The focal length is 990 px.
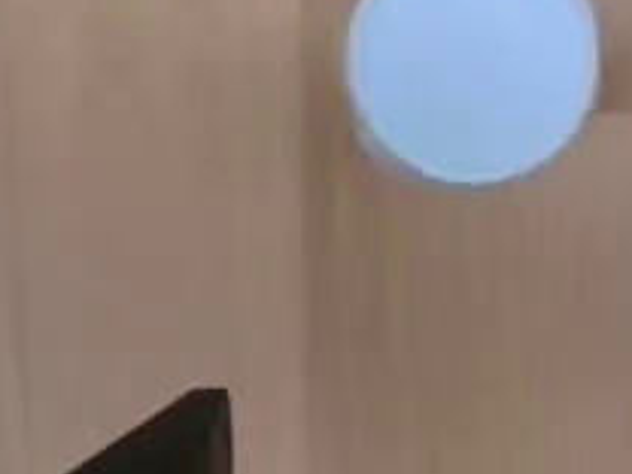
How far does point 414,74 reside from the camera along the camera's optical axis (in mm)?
103

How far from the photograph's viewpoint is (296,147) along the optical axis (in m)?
0.17

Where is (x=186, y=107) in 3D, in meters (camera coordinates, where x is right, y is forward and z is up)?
(-0.021, 0.165, 0.021)

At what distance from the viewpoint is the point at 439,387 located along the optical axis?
0.551 ft

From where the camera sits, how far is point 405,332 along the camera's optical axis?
0.17 metres

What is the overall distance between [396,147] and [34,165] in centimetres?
8.4

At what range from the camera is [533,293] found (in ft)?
0.55

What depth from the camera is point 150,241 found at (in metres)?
0.17

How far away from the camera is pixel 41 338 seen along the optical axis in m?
0.17

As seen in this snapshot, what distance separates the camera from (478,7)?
0.10 m

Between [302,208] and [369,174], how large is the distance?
0.041 ft

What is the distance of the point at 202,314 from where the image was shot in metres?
0.17

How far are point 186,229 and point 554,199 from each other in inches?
2.46

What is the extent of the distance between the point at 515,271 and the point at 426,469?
3.8 cm

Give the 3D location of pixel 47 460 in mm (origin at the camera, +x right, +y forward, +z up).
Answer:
(-46, 171, -39)

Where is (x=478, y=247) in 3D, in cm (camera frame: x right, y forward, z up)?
(2.8, 16.6, -0.2)

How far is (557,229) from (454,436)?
0.04 m
